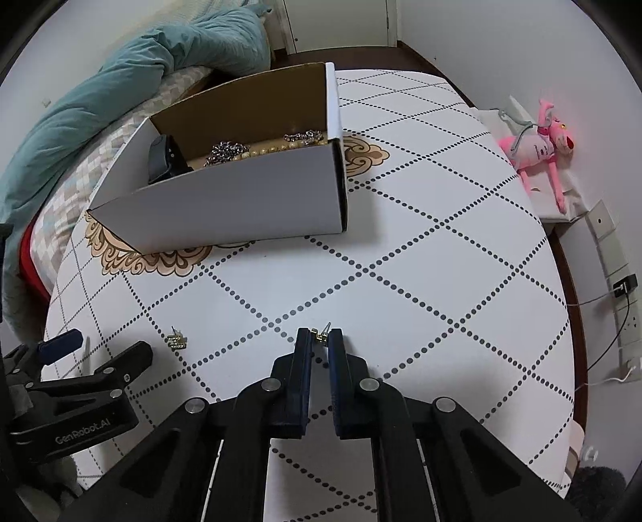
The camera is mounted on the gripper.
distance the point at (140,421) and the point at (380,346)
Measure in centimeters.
About 17.8 centimeters.
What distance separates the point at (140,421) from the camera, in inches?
About 4.8 inches.
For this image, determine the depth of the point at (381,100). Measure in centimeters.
About 22.3 centimeters.
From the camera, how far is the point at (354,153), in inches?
About 7.4 inches.
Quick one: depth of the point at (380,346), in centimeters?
About 12.6 centimeters.
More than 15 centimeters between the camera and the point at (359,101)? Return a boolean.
True
